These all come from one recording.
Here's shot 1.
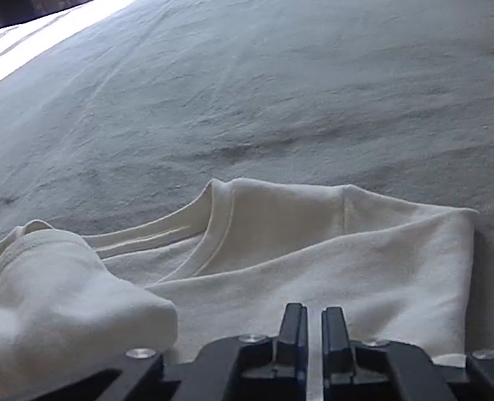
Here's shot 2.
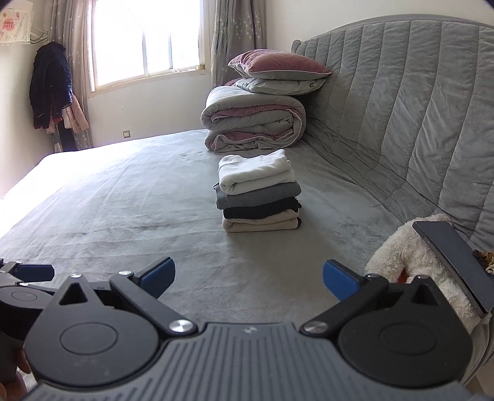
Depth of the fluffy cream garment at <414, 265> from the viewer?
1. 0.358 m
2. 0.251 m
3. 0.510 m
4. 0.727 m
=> 1.
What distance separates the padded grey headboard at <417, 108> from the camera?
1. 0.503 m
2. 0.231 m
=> 1.
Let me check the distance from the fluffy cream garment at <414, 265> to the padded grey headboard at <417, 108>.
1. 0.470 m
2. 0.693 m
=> 1.
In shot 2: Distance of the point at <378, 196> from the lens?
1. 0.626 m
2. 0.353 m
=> 1.
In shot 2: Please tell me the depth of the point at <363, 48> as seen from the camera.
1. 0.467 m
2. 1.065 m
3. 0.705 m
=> 3.
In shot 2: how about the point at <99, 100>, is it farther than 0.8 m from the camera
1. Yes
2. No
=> 1.
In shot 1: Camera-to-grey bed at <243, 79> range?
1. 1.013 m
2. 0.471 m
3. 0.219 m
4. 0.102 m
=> 2.
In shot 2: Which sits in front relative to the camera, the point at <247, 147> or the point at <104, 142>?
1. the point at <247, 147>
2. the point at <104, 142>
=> 1.
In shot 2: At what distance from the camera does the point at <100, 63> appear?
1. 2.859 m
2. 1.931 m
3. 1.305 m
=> 2.
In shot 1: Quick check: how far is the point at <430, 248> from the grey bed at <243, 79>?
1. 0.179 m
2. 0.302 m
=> 2.
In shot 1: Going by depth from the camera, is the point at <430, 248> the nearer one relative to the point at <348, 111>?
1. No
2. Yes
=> 2.
